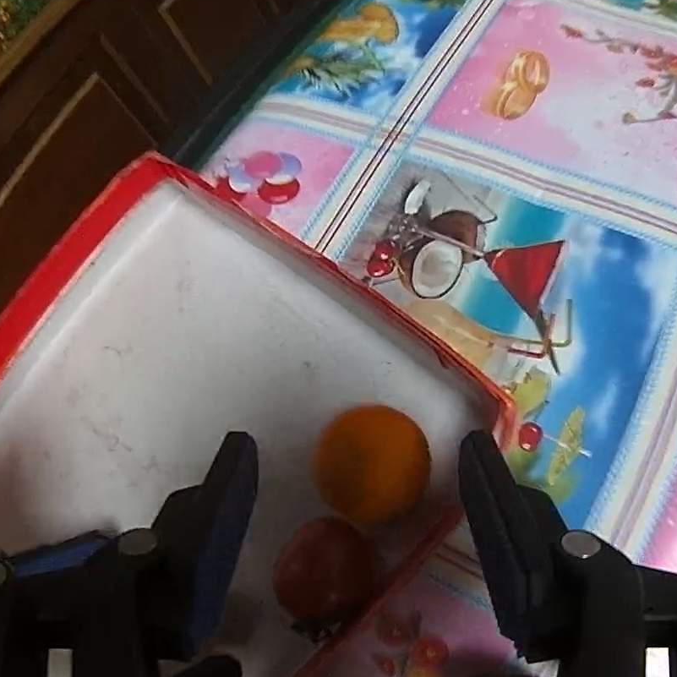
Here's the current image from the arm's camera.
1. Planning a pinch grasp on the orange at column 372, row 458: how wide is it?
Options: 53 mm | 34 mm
34 mm
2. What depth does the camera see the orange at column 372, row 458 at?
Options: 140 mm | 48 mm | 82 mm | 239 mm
140 mm
